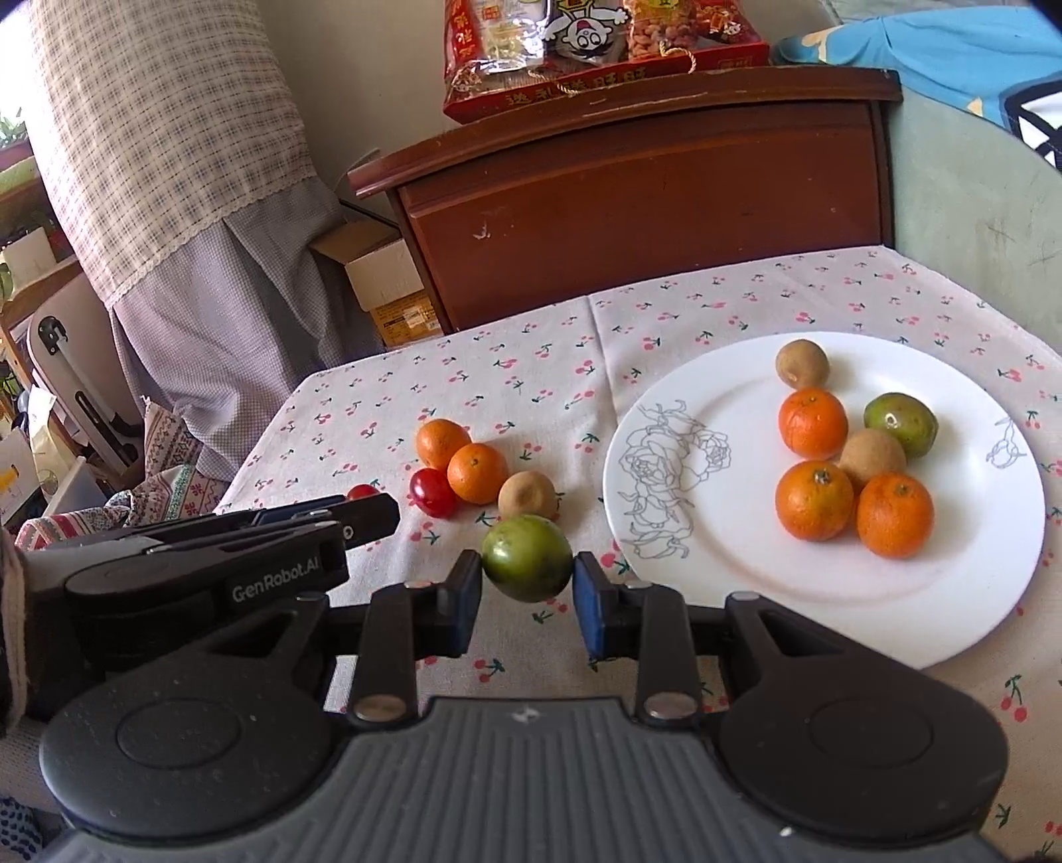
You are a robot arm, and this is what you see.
Input: Could you estimate how far the cherry-print cloth is from the camera? (in meters) No need to be exact.
Output: It's roughly 0.32 meters from the lens.
Input: From this vantage point, how far off is the orange seen at (894, 510)? (in meters) No need to be exact.
Output: The orange seen at (894, 510) sits about 0.13 meters away.
Input: Of the green fruit seen at (525, 552) and the white plate, which sits deeper in the scene?
Output: That's the white plate.
Input: How wide do my fingers need to spread to hold the green fruit seen at (525, 552)? (in meters) No need to be exact.
Output: About 0.03 meters across.
